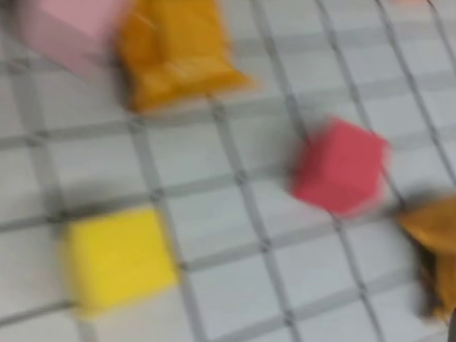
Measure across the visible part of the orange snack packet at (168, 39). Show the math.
Actual size ≈ 5.7 cm
Opposite edges: (118, 53), (223, 25)
Size in the image = √((223 − 118)² + (53 − 25)²) = 109 px
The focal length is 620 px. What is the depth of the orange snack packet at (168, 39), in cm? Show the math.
Depth = focal length × actual size ÷ size in the image = 620 × 5.7 ÷ 109 = 32.4 cm
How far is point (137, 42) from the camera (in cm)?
31.7
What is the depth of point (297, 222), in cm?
33.7
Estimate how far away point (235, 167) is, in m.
0.334
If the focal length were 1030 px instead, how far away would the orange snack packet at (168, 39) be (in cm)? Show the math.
Depth = focal length × actual size ÷ size in the image = 1030 × 5.7 ÷ 109 = 53.9 cm
